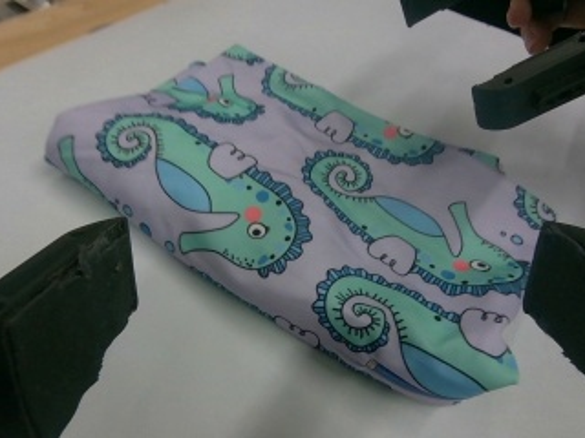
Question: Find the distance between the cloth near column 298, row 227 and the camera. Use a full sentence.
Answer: Relative to the camera, the cloth near column 298, row 227 sits at a depth of 18.3 centimetres.

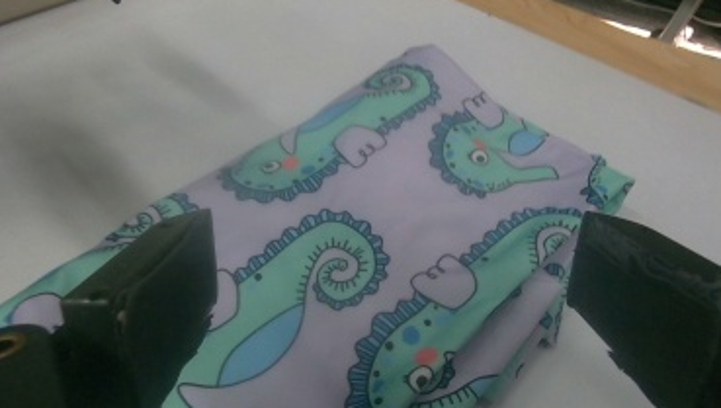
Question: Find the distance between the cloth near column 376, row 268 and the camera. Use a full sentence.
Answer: Relative to the camera, the cloth near column 376, row 268 sits at a depth of 16.4 centimetres.

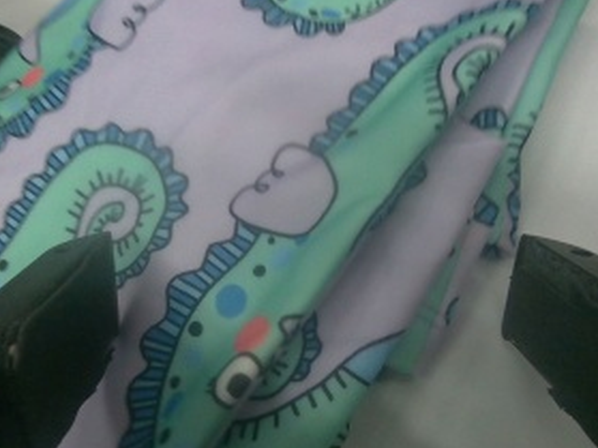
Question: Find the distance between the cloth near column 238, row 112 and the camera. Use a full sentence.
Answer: Relative to the camera, the cloth near column 238, row 112 sits at a depth of 11.0 centimetres.

